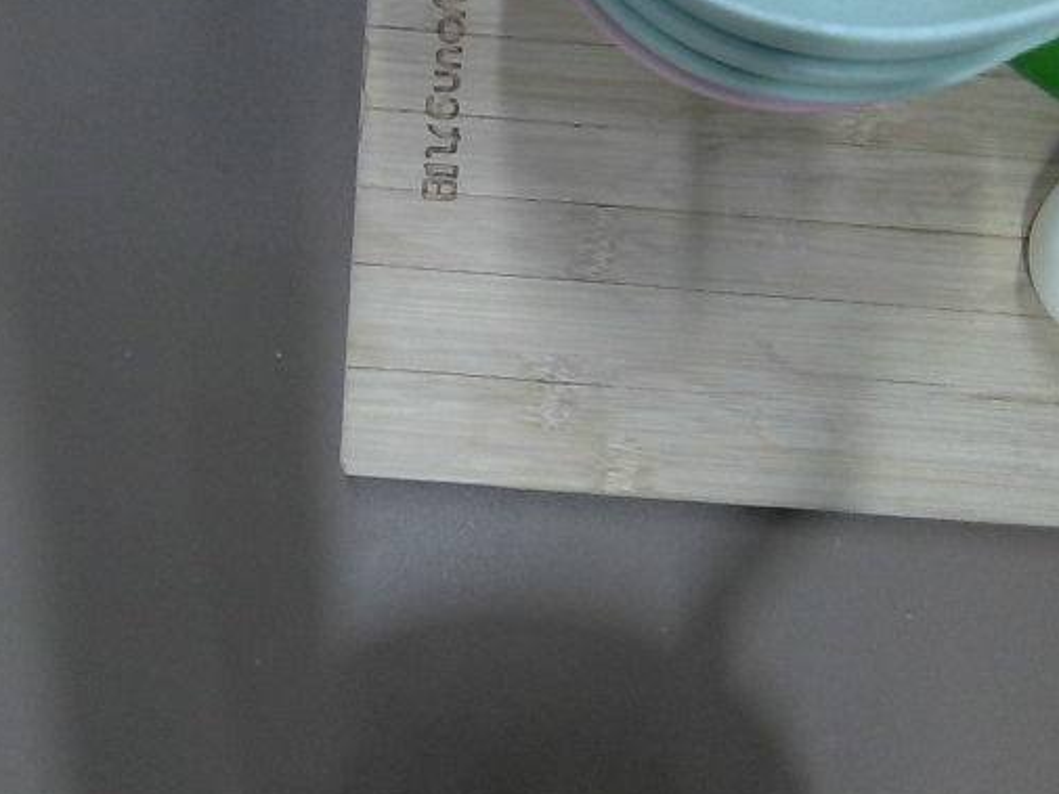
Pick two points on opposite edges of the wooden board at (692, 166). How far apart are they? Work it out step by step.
True size ≈ 19.9 cm
Endpoints: (361, 144), (1047, 190)
Size in the image = √((1047 − 361)² + (190 − 144)²) = 688 px
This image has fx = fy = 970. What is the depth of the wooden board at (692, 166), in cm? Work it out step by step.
Distance from the camera = focal length × true size ÷ size in the image = 970 × 19.9 ÷ 688 = 28.1 cm
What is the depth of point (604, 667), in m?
0.317
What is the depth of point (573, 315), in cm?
28.6
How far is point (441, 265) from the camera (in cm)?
28.5
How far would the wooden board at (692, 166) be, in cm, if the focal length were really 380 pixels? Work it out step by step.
Distance from the camera = focal length × true size ÷ size in the image = 380 × 19.9 ÷ 688 = 11.0 cm
